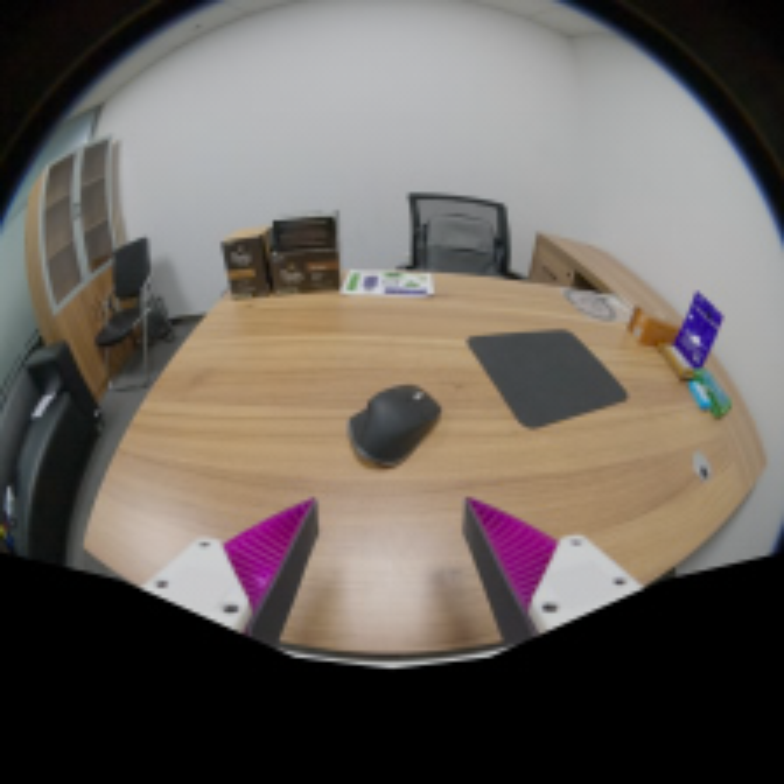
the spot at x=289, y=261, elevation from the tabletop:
77 millimeters
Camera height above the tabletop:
284 millimeters
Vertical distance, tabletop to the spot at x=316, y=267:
58 millimeters
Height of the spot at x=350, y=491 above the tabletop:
0 millimeters
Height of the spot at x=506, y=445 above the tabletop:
0 millimeters
